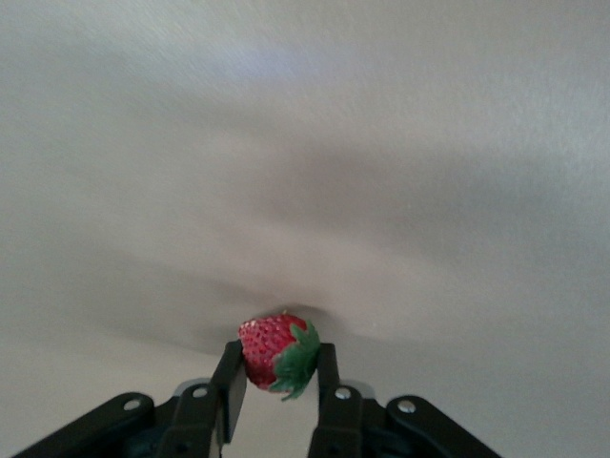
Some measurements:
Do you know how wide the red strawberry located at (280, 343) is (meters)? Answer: 0.029m
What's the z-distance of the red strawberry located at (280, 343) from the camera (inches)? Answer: 5.6in
